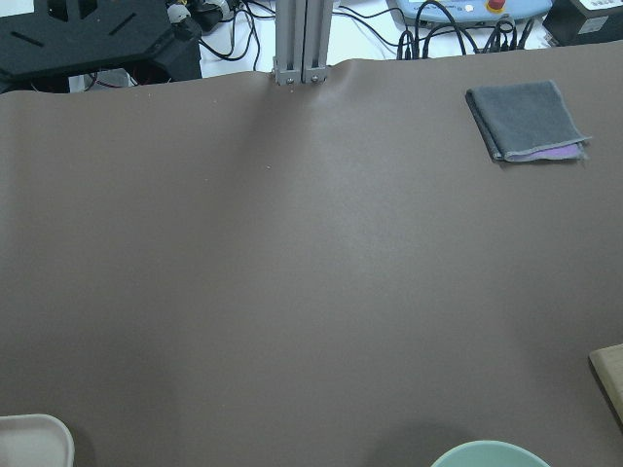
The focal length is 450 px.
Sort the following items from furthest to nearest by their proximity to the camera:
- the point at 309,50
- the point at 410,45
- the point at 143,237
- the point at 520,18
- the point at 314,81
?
1. the point at 520,18
2. the point at 410,45
3. the point at 314,81
4. the point at 309,50
5. the point at 143,237

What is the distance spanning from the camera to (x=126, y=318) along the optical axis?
43.3cm

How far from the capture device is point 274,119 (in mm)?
566

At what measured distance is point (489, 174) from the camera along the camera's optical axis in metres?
0.55

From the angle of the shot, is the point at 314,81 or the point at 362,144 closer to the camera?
the point at 362,144

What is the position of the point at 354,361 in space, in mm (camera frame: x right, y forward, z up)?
(40, 426, -118)

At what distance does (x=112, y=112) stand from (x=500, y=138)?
1.570ft

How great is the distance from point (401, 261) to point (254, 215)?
0.546ft

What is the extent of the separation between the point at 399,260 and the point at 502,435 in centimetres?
18.8

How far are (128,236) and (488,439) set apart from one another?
399 mm

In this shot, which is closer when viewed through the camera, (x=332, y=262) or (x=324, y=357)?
(x=324, y=357)

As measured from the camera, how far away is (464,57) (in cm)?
64.5

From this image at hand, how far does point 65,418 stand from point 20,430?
35mm

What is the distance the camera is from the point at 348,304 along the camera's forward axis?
45.4 cm

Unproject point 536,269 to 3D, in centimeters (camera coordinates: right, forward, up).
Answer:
(24.2, 48.7, -3.6)

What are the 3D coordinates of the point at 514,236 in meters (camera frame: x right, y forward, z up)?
(0.226, 0.505, -0.001)

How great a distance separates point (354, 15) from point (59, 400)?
0.78 metres

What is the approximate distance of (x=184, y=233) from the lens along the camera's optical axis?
48.1 cm

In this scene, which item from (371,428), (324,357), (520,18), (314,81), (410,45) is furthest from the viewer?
(520,18)

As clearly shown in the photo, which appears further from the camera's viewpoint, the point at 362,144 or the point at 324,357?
the point at 362,144

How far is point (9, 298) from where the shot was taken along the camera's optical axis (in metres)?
0.43

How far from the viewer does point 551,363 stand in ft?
1.44

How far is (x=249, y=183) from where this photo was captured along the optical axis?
51.7cm
